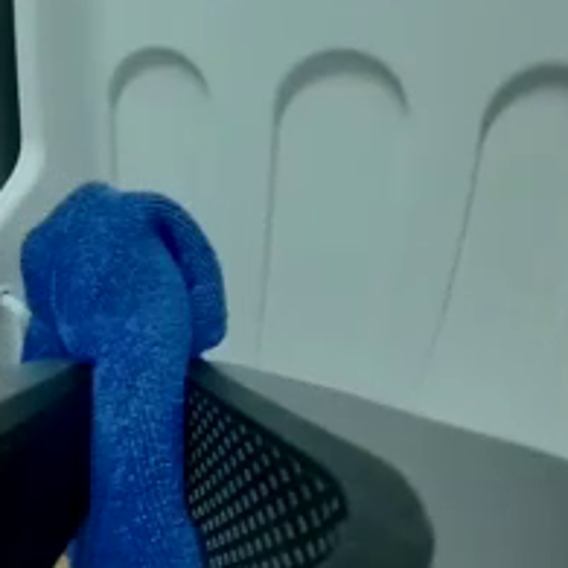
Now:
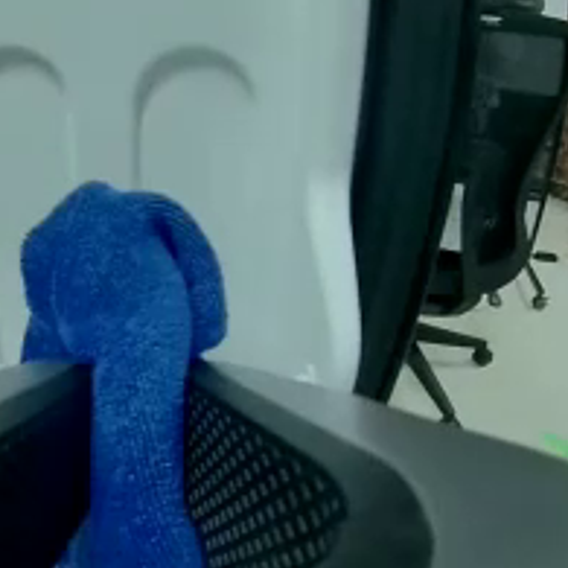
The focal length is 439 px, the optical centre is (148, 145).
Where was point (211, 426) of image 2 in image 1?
on the gripper
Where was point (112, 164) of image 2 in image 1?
out of view
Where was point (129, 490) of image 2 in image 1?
on the gripper
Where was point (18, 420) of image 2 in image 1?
on the gripper
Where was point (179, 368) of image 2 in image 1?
on the gripper
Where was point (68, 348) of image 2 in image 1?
on the gripper
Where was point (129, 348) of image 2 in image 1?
on the gripper
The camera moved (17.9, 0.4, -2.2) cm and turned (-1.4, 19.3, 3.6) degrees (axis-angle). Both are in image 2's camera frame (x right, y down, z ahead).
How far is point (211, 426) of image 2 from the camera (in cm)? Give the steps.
Match in image 1: it moves with the camera, so can't triangulate
Depth by eye ≈ 8.5 cm
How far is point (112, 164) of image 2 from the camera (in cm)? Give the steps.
Match in image 1: out of view, so can't triangulate
Depth by eye ≈ 15.7 cm
